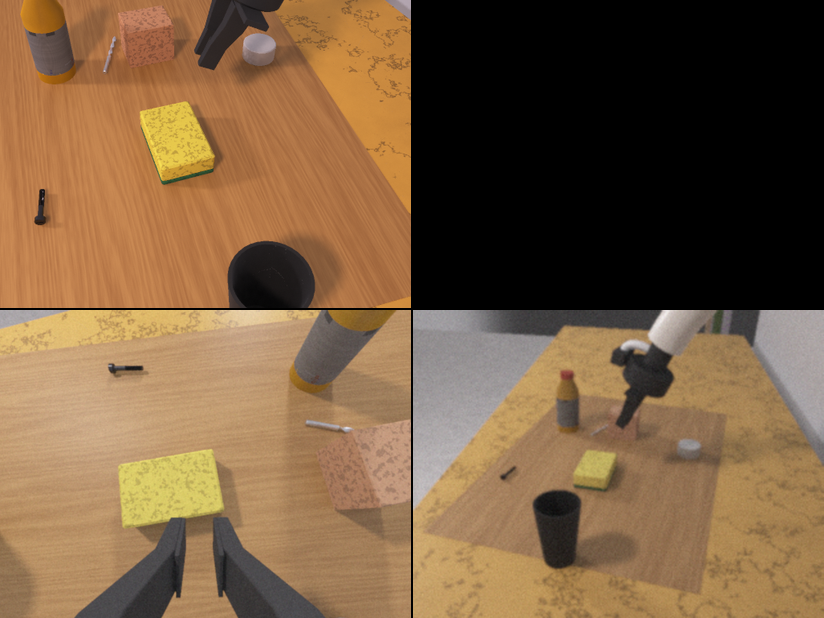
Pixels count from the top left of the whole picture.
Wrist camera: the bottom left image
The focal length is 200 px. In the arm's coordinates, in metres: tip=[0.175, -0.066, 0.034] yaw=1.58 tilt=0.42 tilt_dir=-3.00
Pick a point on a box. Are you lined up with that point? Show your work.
Box: pixel (372, 467)
Spot straight below the gripper: (204, 525)
Error right in the picture ≈ 0.134 m
Error up in the picture ≈ 0.046 m
Picture right, in the arm's axes = (cos(yaw), sin(yaw)) = (cos(1.58), sin(1.58)) = (-0.009, 1.000)
Picture up, in the arm's axes = (-sin(yaw), cos(yaw)) = (-1.000, -0.009)
Move = error right * picture right + error up * picture up = 0.134 * (-0.009, 1.000) + 0.046 * (-1.000, -0.009) = (-0.047, 0.134) m
New position = tip + move = (0.175, -0.066) + (-0.047, 0.134) = (0.128, 0.068) m
Distance to move = sqrt((-0.047)^2 + 0.134^2) = 0.142 m
Lined up (within 0.02 m)? 0.142 >= 0.02, so no
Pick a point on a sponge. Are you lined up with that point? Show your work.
Sponge: pixel (169, 489)
Spot straight below the gripper: (204, 525)
Error right in the picture ≈ -0.033 m
Error up in the picture ≈ 0.034 m
Picture right, in the arm's axes = (cos(yaw), sin(yaw)) = (cos(1.58), sin(1.58)) = (-0.009, 1.000)
Picture up, in the arm's axes = (-sin(yaw), cos(yaw)) = (-1.000, -0.009)
Move = error right * picture right + error up * picture up = -0.033 * (-0.009, 1.000) + 0.034 * (-1.000, -0.009) = (-0.034, -0.033) m
New position = tip + move = (0.175, -0.066) + (-0.034, -0.033) = (0.141, -0.099) m
Distance to move = sqrt((-0.034)^2 + (-0.033)^2) = 0.047 m
Lined up (within 0.02 m)? 0.047 >= 0.02, so no
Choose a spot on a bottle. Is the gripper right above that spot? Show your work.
Bottle: pixel (333, 345)
Spot straight below the gripper: (204, 525)
Error right in the picture ≈ 0.116 m
Error up in the picture ≈ 0.155 m
Picture right, in the arm's axes = (cos(yaw), sin(yaw)) = (cos(1.58), sin(1.58)) = (-0.009, 1.000)
Picture up, in the arm's axes = (-sin(yaw), cos(yaw)) = (-1.000, -0.009)
Move = error right * picture right + error up * picture up = 0.116 * (-0.009, 1.000) + 0.155 * (-1.000, -0.009) = (-0.156, 0.115) m
New position = tip + move = (0.175, -0.066) + (-0.156, 0.115) = (0.019, 0.049) m
Distance to move = sqrt((-0.156)^2 + 0.115^2) = 0.194 m
Lined up (within 0.02 m)? 0.194 >= 0.02, so no
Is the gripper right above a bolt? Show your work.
Bolt: pixel (115, 369)
Spot straight below the gripper: (204, 525)
Error right in the picture ≈ -0.109 m
Error up in the picture ≈ 0.187 m
Picture right, in the arm's axes = (cos(yaw), sin(yaw)) = (cos(1.58), sin(1.58)) = (-0.009, 1.000)
Picture up, in the arm's axes = (-sin(yaw), cos(yaw)) = (-1.000, -0.009)
Move = error right * picture right + error up * picture up = -0.109 * (-0.009, 1.000) + 0.187 * (-1.000, -0.009) = (-0.186, -0.111) m
New position = tip + move = (0.175, -0.066) + (-0.186, -0.111) = (-0.011, -0.177) m
Distance to move = sqrt((-0.186)^2 + (-0.111)^2) = 0.217 m
Lined up (within 0.02 m)? 0.217 >= 0.02, so no
